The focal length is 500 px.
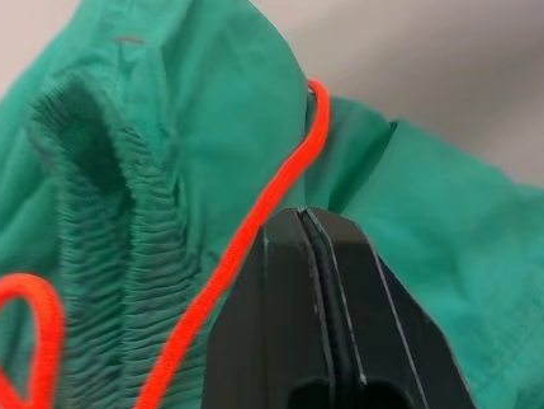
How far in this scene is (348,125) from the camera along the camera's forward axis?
16.2cm

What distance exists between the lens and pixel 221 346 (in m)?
0.067

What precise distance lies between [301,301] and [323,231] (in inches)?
0.55

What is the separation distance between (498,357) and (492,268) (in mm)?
24

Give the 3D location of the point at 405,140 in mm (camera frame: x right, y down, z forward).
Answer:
(44, -21, 166)

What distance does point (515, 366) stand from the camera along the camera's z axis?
4.66 inches

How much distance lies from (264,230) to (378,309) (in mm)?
23

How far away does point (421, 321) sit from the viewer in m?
0.068

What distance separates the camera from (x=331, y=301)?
66mm

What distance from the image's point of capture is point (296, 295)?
0.067 metres

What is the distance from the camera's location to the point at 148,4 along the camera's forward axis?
6.30 inches

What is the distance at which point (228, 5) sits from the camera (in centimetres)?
16.7

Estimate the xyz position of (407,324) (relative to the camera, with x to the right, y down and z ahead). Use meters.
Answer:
(0.018, 0.016, 0.067)

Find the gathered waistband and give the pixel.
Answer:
[114,248]

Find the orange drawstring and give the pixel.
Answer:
(221, 283)
